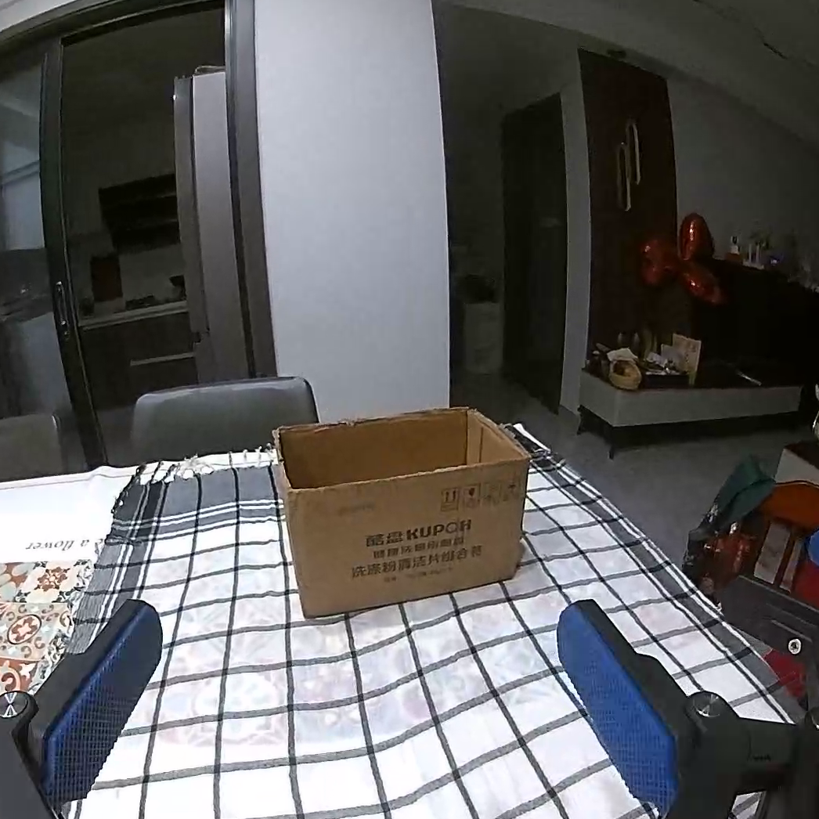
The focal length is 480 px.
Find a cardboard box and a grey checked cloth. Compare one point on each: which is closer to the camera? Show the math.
Cardboard box: pixel (402, 508), depth ≈ 42.7 cm
Grey checked cloth: pixel (402, 777), depth ≈ 30.5 cm
Depths: 30.5 < 42.7
Closer: grey checked cloth
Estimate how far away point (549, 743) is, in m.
0.315
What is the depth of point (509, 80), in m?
2.431
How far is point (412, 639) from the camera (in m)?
0.437
